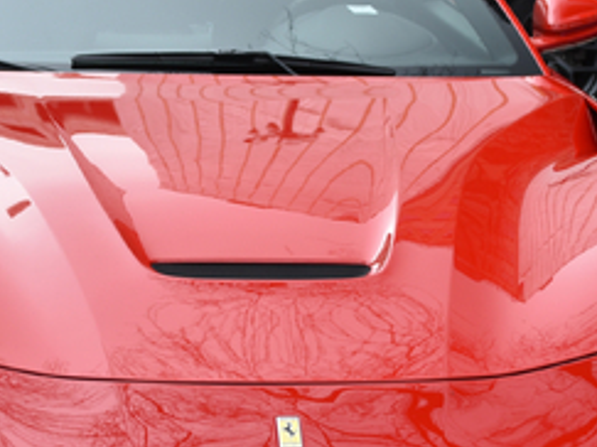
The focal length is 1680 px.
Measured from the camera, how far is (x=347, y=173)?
315 centimetres

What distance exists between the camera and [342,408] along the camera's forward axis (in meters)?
2.54

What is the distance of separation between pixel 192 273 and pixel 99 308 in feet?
0.61

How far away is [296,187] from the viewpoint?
3.06m

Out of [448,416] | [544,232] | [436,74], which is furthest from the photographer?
[436,74]

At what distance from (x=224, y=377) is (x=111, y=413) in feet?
0.60

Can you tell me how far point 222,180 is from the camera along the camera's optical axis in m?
3.07

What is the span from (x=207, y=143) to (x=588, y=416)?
990 mm

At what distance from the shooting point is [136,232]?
288 cm

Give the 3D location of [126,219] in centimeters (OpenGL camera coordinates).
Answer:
(-30, 1, -292)

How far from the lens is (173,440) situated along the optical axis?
2.46 meters

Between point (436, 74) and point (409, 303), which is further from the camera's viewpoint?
point (436, 74)

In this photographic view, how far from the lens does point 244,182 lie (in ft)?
10.0

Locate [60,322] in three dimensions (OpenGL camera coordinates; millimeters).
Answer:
(-377, -158, -2655)

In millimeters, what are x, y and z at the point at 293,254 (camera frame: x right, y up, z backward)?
(-8, -52, -2840)

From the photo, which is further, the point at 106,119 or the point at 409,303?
the point at 106,119

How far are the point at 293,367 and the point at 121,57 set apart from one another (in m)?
1.32

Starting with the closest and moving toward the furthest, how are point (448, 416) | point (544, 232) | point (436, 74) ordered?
1. point (448, 416)
2. point (544, 232)
3. point (436, 74)

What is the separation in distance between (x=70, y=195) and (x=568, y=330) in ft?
2.99

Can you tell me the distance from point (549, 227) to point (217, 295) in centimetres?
67

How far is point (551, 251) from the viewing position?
9.65ft

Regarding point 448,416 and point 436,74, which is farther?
point 436,74

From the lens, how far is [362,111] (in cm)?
347
